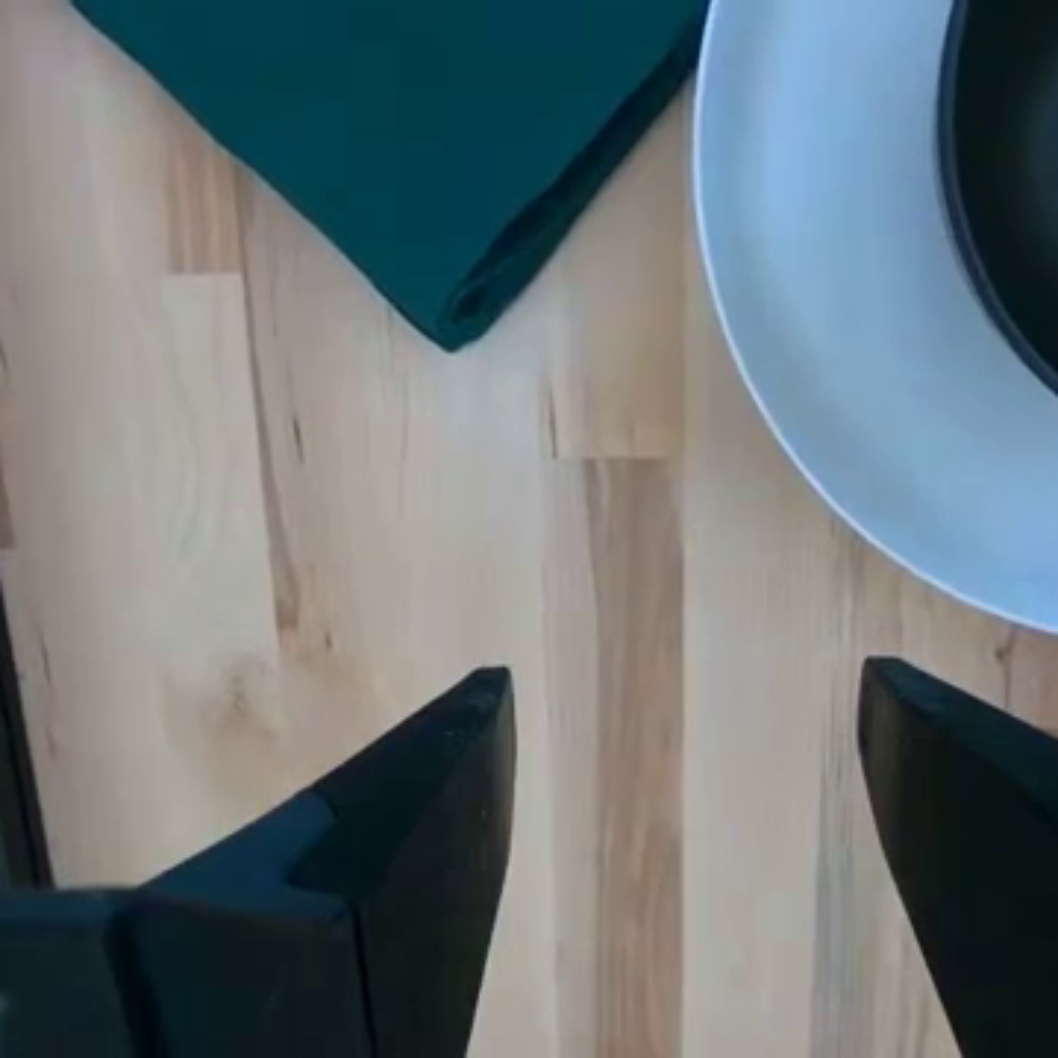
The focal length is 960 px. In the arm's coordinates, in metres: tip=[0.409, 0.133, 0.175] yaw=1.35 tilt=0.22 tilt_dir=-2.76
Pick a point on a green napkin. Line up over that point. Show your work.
Green napkin: at (439, 119)
Spot straight below the gripper: (705, 501)
Error right in the picture ~ -0.070 m
Error up in the picture ~ 0.104 m
Picture right, in the arm's axes = (cos(yaw), sin(yaw)) = (cos(1.35), sin(1.35)) = (0.219, 0.976)
Picture up, in the arm's axes = (-sin(yaw), cos(yaw)) = (-0.976, 0.219)
Move = error right * picture right + error up * picture up = -0.070 * (0.219, 0.976) + 0.104 * (-0.976, 0.219) = (-0.117, -0.046) m
Target = tip + move = (0.409, 0.133) + (-0.117, -0.046) = (0.292, 0.087) m
Length of the move = sqrt((-0.117)**2 + (-0.046)**2) = 0.126 m
Lined up before the move (within 0.02 m)? 0.126 >= 0.02, so no
